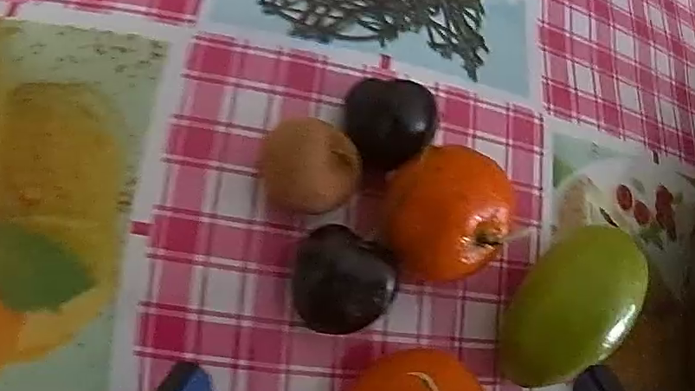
Which way does the green fruit at 578,301 slide in the picture if it's pulled toward the small tan fruit at 309,164, left or right?
a) right b) left
b)
Suppose the image is mirrored top-to-bottom; is the green fruit at 578,301 then positioned lower in it than the small tan fruit at 309,164?
a) no b) yes
a)
